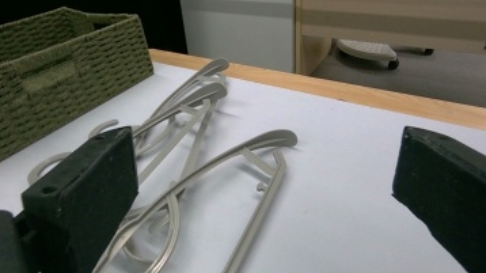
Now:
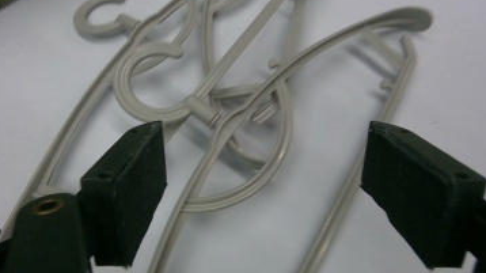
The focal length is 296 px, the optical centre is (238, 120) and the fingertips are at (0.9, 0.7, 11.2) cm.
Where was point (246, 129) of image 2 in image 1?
[147, 240]
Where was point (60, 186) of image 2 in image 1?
out of view
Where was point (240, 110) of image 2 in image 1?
[135, 221]
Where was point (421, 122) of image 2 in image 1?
[295, 213]
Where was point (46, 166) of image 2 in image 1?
out of view
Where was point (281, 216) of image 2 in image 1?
out of view
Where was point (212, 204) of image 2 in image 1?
out of view
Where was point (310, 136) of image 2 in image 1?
[201, 238]
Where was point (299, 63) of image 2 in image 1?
[190, 179]
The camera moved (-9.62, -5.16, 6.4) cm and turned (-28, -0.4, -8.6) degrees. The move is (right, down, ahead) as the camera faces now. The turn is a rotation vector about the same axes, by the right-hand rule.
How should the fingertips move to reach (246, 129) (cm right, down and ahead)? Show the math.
Same point in image 1: (147, 240)
Lens distortion: small
With the camera's turn undone = (147, 240) rotated by (28, 0.4, 8.6) degrees = (149, 76)
Parallax in x = 149 - 246 = -97 px
Pixels from centre = 149 - 238 = -89 px
Depth = (focal length · move right - pixels from centre · move ahead) / parallax = (296 · (-9.62) - (-89) · 6.4) / (-97) = (-2847.52 - (-569.6)) / (-97) = -2277.92 / (-97) = 23.5 cm
Right of the camera = (x - centre x) · depth / focal length = (246 - 238) · 23.5 / 296 = 0.6 cm
Down from the camera = (y - centre y) · depth / focal length = (129 - 120) · 23.5 / 296 = 0.7 cm
Offset = (right, down, depth) - fingertips = (0.6, 0.7, 23.5) - (0.9, 0.7, 11.2) = (-0.3, 0.0, 12.3) cm
Would closing now pinch that exact spot? no
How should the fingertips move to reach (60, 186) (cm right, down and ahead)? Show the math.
Same point in image 1: out of view, so can't triangulate
Depth by eye ≈ 21.9 cm
Right of the camera = (x - centre x) · depth / focal length = (60 - 238) · 21.9 / 296 = -13.2 cm
Down from the camera = (y - centre y) · depth / focal length = (186 - 120) · 21.9 / 296 = 4.9 cm
Offset = (right, down, depth) - fingertips = (-13.2, 4.9, 21.9) - (0.9, 0.7, 11.2) = (-14.1, 4.2, 10.7) cm
Would closing now pinch that exact spot? no
